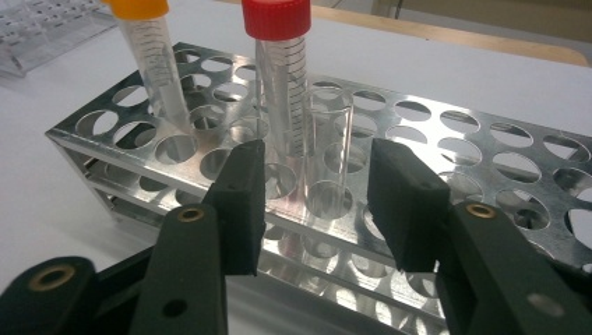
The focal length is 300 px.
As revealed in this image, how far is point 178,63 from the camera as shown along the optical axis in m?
0.19

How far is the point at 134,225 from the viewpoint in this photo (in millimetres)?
190

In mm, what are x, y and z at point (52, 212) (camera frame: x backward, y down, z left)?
(-196, 29, 158)

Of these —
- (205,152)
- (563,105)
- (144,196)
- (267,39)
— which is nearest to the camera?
(267,39)

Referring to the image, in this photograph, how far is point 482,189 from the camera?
119 mm

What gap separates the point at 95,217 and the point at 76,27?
27.0 cm

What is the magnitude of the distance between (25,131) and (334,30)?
34.1 cm

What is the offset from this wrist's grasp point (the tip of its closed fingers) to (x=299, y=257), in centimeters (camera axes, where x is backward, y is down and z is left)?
(-1.9, 3.0, 0.7)

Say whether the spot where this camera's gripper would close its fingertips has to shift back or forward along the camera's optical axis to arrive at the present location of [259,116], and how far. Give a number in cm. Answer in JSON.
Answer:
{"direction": "forward", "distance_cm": 3.4}

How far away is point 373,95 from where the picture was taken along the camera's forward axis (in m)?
0.17

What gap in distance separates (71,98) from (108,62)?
67 millimetres

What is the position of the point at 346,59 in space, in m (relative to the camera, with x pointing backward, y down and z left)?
(-0.338, -0.122, -0.058)

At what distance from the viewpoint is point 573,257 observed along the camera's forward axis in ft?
0.33

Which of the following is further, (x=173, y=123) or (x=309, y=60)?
(x=309, y=60)

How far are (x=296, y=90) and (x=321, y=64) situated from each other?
9.41 inches

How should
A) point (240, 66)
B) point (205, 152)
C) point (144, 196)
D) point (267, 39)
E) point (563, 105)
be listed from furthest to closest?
point (563, 105)
point (240, 66)
point (144, 196)
point (205, 152)
point (267, 39)

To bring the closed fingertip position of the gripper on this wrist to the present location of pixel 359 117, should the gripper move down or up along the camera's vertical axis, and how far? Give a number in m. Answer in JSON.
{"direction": "up", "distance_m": 0.034}

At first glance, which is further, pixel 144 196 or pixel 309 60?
pixel 309 60

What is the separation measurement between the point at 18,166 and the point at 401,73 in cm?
34.6

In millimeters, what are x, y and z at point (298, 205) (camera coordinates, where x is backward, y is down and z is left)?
(-107, 13, -1)

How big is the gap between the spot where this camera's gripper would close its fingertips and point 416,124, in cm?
6.8

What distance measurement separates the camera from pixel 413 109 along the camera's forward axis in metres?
0.16

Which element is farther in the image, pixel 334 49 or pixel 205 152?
pixel 334 49

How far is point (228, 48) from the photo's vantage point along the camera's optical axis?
1.150 feet

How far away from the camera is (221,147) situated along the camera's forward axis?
0.13 m

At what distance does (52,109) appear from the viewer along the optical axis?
0.27 meters

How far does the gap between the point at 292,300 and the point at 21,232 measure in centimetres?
17.2
